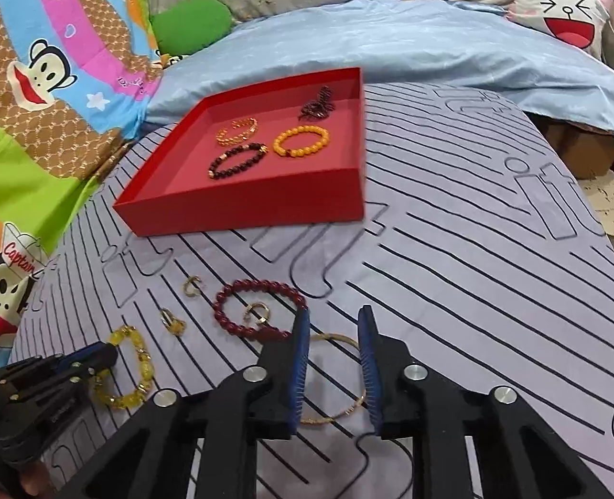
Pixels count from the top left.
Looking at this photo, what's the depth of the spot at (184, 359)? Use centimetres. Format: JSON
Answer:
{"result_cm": 18.9}
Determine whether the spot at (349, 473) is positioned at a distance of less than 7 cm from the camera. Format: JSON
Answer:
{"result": false}
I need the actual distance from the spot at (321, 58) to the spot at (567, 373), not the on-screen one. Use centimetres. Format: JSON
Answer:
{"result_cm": 54.6}
